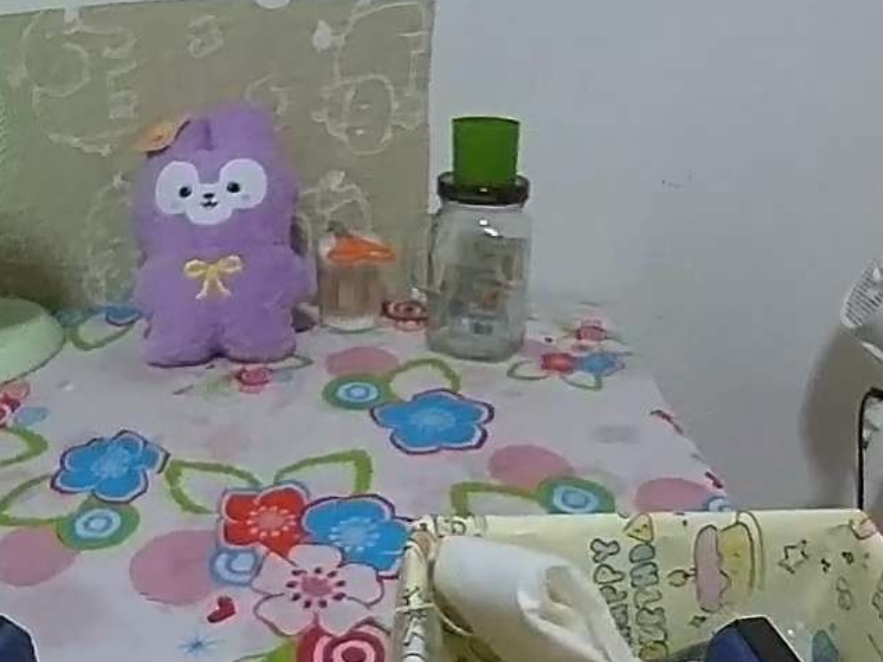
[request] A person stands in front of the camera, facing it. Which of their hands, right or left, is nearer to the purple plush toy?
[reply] right
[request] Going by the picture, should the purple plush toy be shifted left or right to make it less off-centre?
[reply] right
